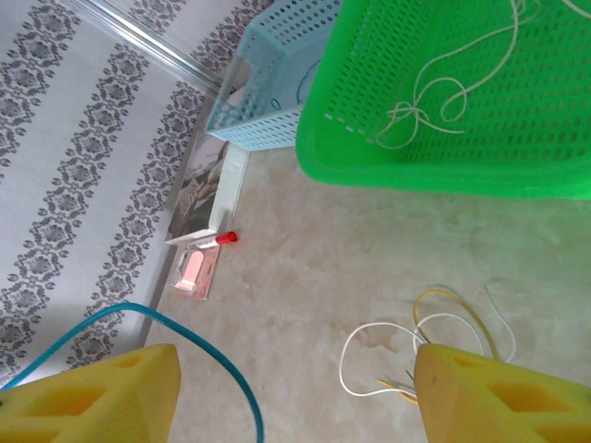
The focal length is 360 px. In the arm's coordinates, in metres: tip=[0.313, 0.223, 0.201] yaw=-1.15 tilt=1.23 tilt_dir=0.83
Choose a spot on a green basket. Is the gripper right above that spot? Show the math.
Green basket: at (524, 147)
Spot straight below the gripper: (555, 416)
Offset right in the picture ≈ 0.045 m (measured in the arm's xy plane; from this camera angle, the point appears left of the landing spot)
Offset up in the picture ≈ 0.167 m
Picture right, in the arm's axes = (cos(yaw), sin(yaw)) = (cos(-1.15), sin(-1.15)) = (0.408, -0.913)
Picture up, in the arm's axes = (-sin(yaw), cos(yaw)) = (0.913, 0.408)
Move = offset right * picture right + offset up * picture up = 0.045 * (0.408, -0.913) + 0.167 * (0.913, 0.408) = (0.171, 0.027) m
Goal = tip + move = (0.313, 0.223) + (0.171, 0.027) = (0.484, 0.250) m
Length of the move = sqrt(0.171^2 + 0.027^2) = 0.173 m
Lined up (within 0.02 m)? 0.173 >= 0.02, so no
